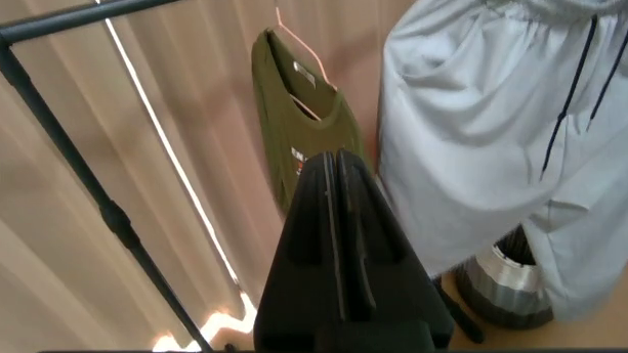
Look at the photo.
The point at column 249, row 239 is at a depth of forty-two inches.
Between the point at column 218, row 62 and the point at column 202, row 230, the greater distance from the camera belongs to the point at column 202, row 230.
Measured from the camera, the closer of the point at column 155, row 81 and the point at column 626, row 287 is the point at column 155, row 81.
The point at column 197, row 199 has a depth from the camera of thirty-four inches.
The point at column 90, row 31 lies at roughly twenty-four inches from the camera.
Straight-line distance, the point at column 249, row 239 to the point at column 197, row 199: ten inches.
